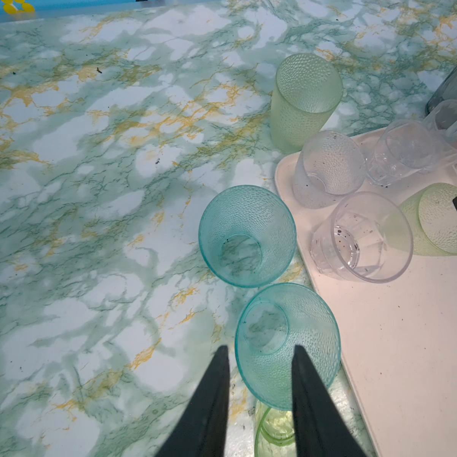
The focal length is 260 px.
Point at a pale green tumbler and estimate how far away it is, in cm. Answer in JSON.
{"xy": [308, 83], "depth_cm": 28.1}
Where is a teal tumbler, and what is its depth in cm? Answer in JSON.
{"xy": [247, 232], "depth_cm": 31.8}
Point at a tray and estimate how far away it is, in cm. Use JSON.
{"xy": [455, 365], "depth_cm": 31.0}
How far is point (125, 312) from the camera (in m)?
0.280
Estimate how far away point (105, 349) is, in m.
0.267
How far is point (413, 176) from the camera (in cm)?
37.8
